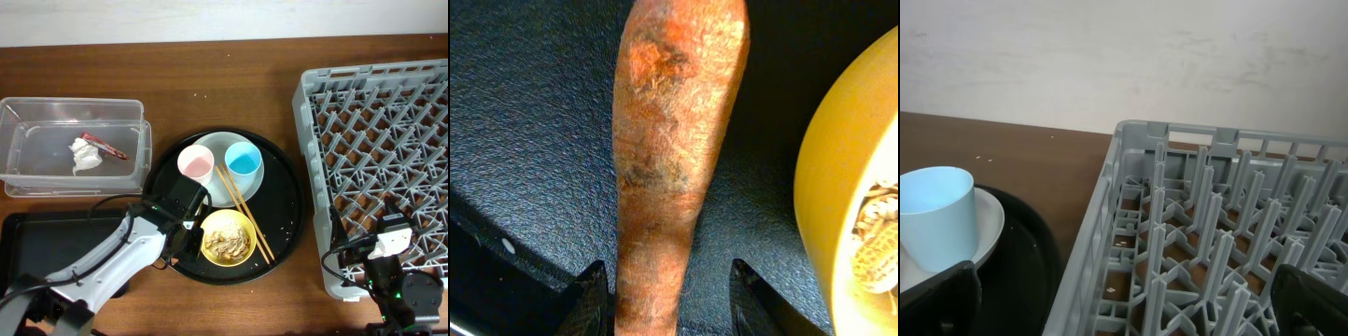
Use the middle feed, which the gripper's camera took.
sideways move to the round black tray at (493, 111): Left: 5.3 centimetres
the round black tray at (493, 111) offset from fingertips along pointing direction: 1.9 centimetres
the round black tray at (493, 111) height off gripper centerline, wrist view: Up: 4.7 centimetres
